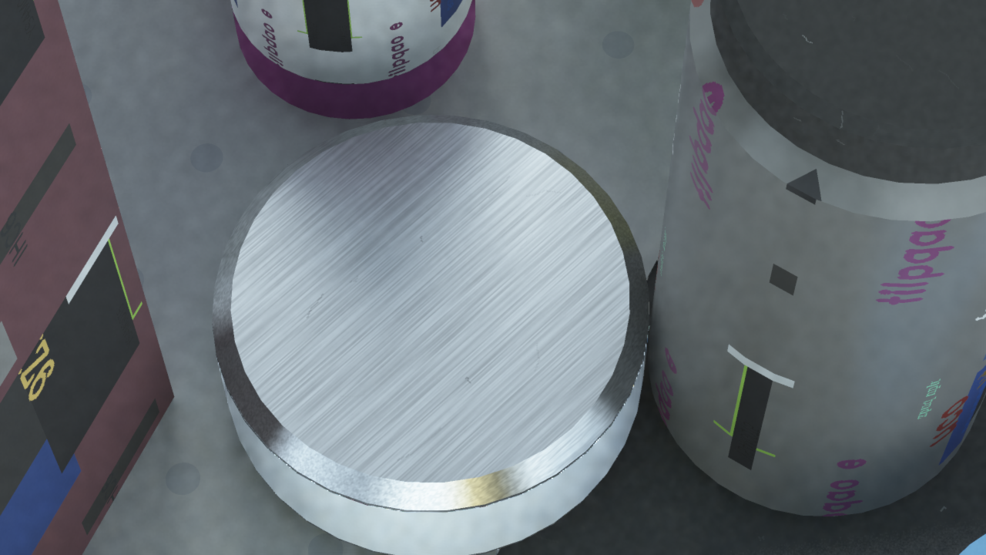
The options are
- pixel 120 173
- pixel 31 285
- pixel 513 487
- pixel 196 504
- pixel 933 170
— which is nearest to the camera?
pixel 933 170

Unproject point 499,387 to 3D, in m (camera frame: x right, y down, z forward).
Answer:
(0.001, 0.021, 0.479)

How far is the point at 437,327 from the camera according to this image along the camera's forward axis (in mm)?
485

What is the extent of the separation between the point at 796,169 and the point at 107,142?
202 millimetres

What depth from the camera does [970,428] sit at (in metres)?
0.504

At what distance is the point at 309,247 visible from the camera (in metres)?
0.492

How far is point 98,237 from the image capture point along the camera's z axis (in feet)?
1.435

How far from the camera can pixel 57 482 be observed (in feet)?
1.540

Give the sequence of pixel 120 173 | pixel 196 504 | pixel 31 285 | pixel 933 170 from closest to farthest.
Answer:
pixel 933 170 → pixel 31 285 → pixel 196 504 → pixel 120 173

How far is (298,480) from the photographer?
48.0 centimetres

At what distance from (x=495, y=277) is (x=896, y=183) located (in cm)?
12.3

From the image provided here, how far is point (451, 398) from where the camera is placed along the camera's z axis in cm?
47.8

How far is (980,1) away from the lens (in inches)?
14.93

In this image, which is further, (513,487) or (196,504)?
(196,504)

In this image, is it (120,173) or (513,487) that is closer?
(513,487)

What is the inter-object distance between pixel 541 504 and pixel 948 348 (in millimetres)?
92

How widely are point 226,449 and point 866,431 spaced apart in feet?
0.434

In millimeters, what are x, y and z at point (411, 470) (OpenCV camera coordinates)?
(-15, 36, 472)

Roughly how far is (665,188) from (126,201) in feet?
0.375

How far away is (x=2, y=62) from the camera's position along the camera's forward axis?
371 millimetres

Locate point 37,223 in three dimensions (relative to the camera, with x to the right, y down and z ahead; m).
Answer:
(-0.074, -0.009, 0.408)

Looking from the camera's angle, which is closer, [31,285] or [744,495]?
[31,285]

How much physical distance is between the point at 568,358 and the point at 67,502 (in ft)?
0.324
